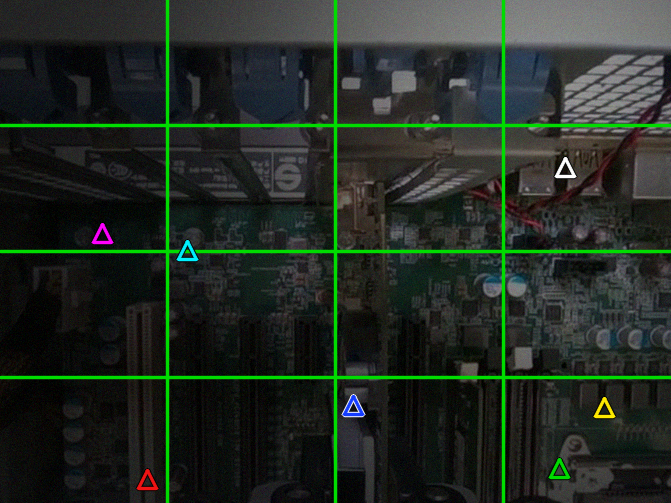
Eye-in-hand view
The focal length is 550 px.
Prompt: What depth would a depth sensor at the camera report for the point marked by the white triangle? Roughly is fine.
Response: 204 millimetres

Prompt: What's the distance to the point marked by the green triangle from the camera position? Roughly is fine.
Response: 217 millimetres

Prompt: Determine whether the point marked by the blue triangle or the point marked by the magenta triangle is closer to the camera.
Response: the point marked by the blue triangle

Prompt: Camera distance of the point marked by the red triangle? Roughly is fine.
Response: 196 millimetres

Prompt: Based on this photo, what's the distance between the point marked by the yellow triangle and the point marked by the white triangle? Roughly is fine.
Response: 95 millimetres

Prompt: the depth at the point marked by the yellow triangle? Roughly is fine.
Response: 214 millimetres

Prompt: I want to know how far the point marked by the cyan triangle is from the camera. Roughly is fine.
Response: 209 millimetres

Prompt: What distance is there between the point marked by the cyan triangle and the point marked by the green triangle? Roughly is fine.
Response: 171 millimetres

